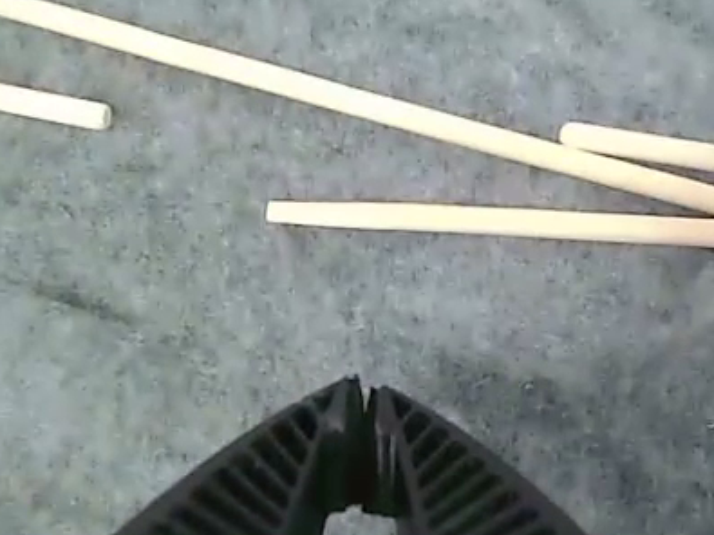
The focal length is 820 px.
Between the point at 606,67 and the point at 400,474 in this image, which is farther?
the point at 606,67

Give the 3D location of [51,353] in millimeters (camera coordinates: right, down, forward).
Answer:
(-60, 17, 164)

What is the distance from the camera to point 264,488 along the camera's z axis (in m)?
0.108

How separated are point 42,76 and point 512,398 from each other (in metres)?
0.121

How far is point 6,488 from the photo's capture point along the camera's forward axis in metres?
0.157

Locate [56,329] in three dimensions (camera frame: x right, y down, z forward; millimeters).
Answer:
(-59, 12, 165)

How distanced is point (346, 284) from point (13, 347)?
66 millimetres

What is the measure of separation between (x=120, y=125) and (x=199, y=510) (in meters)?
0.103

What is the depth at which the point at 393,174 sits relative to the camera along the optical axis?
17.1 cm

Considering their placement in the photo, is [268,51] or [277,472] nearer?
[277,472]

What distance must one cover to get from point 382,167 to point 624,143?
5.0 centimetres

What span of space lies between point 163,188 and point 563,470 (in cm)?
9.8

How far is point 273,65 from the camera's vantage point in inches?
7.02

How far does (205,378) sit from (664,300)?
0.091 m

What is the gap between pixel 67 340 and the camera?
165mm

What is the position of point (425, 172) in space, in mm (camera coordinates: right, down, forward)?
(14, -20, 170)

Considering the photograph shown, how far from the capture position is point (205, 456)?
157 millimetres

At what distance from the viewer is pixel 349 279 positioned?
0.165 metres

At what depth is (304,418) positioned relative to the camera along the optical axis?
0.122 metres

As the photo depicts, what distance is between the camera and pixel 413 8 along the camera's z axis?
0.181 m

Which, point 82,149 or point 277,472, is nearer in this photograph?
point 277,472
